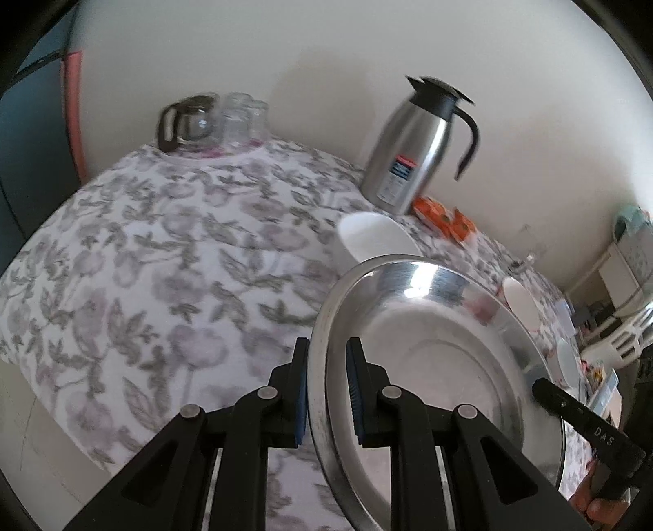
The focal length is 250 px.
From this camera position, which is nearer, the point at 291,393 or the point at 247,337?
the point at 291,393

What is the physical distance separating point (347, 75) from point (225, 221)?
1.412ft

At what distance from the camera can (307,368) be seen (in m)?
0.099

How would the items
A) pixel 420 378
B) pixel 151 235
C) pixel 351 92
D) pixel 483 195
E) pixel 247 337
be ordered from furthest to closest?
pixel 483 195, pixel 351 92, pixel 151 235, pixel 247 337, pixel 420 378

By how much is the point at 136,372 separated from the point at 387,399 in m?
0.246

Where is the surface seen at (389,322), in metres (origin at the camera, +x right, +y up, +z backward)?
(0.045, -0.029, -0.170)

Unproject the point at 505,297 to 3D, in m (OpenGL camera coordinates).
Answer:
(0.286, -0.027, -0.325)

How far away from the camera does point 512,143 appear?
40.4cm

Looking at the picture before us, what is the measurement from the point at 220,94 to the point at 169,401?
645mm

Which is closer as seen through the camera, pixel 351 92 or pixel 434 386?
pixel 434 386

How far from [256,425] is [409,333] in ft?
0.450

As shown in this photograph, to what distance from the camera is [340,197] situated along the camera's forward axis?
0.446m

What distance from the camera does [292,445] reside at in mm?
66

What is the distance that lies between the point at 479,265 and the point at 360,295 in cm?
42.6

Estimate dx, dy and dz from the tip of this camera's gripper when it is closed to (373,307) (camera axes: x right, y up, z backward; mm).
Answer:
(33, 17, -37)

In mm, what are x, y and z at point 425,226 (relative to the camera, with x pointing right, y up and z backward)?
(201, 110, -473)

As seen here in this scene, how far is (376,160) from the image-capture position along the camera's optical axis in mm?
419

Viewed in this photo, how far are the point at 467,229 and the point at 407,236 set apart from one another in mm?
217

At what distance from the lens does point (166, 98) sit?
19.92 inches

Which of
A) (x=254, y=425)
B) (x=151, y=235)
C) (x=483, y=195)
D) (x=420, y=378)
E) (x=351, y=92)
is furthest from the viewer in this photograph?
(x=483, y=195)

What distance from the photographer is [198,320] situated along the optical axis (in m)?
0.244

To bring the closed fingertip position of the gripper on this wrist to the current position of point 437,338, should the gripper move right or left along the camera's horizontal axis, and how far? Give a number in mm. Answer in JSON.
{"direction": "right", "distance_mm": 89}

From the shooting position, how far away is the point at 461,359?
0.591 ft

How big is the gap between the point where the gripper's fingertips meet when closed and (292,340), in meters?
0.140

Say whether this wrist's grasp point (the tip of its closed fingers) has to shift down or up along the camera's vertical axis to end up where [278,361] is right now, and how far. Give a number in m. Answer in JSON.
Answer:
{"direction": "down", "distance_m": 0.047}

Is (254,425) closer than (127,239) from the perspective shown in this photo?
Yes

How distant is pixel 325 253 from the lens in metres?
0.351
